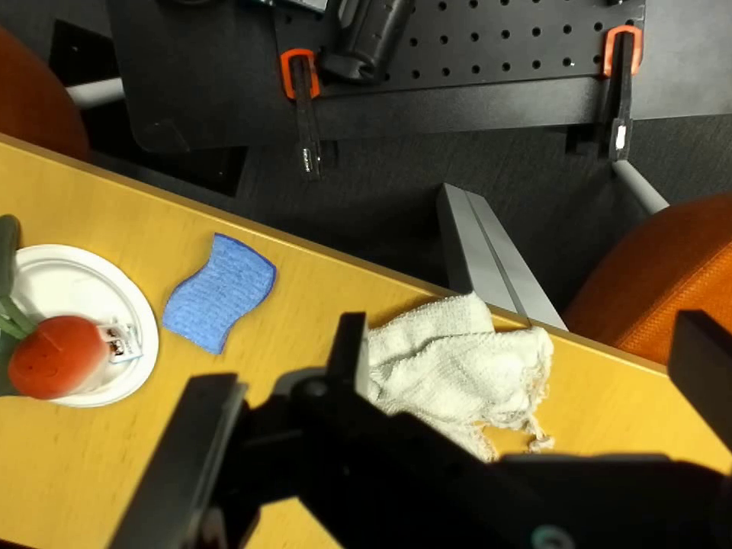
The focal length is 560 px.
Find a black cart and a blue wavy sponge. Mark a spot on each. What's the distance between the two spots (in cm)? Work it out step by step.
Black cart: at (468, 107), depth: about 48.9 cm
Blue wavy sponge: at (220, 293), depth: about 53.6 cm
Gap across the image: about 28.5 cm
Depth gap = 53.6 - 48.9 = 4.7 cm
Straight-line distance = sqrt(gap across the image^2 + depth gap^2) = sqrt(28.5^2 + 4.7^2) = 28.9 cm
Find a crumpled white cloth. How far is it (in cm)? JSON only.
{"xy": [460, 366], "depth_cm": 54.0}
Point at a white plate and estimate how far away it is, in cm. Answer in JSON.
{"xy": [136, 305], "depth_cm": 54.7}
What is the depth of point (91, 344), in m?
0.525
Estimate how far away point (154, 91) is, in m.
0.482
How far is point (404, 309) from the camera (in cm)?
55.6
